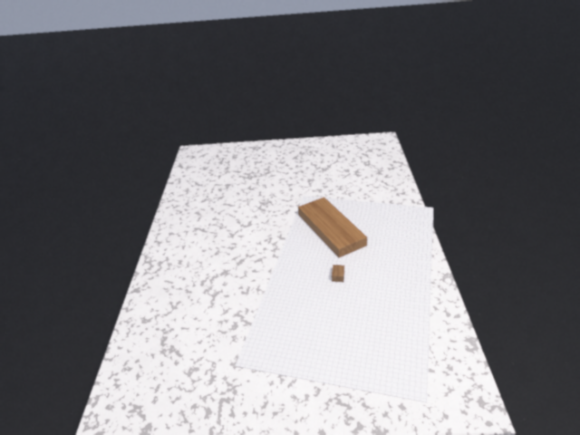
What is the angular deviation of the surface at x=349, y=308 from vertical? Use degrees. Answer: 90
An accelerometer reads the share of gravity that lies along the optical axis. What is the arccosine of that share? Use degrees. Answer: 52
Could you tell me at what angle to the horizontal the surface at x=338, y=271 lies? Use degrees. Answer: 1
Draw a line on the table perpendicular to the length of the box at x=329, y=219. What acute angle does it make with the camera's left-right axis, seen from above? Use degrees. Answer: 25
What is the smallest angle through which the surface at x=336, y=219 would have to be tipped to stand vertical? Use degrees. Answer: 90
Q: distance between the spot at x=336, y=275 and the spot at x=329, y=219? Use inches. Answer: 5.9
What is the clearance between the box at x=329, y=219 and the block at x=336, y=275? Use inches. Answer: 1.3
